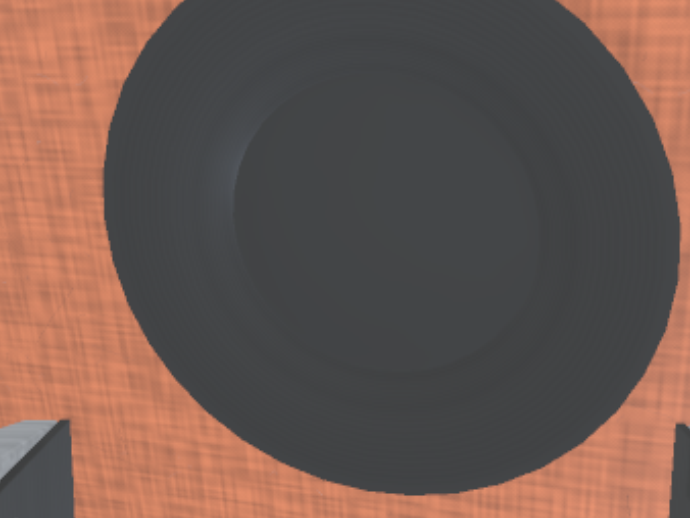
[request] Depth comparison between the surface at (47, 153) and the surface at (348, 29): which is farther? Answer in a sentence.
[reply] The more distant is the surface at (47, 153).
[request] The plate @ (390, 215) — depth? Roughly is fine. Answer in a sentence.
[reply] The plate @ (390, 215) sits about 21 centimetres away.
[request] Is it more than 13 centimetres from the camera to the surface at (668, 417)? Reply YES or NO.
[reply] YES
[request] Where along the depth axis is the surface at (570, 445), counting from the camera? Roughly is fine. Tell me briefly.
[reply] Maybe 21 centimetres.
